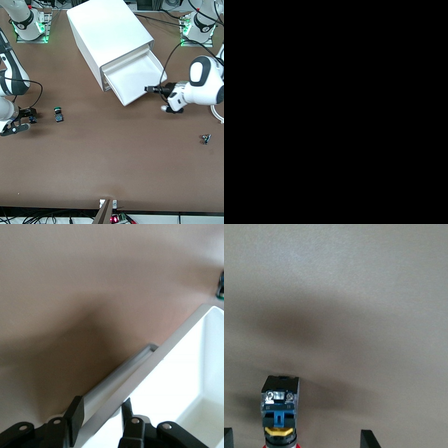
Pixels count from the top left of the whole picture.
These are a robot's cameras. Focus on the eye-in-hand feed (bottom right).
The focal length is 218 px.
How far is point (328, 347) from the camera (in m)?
0.198
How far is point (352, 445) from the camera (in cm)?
23.2
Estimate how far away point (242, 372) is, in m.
0.205
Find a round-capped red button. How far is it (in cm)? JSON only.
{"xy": [280, 426], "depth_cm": 18.1}
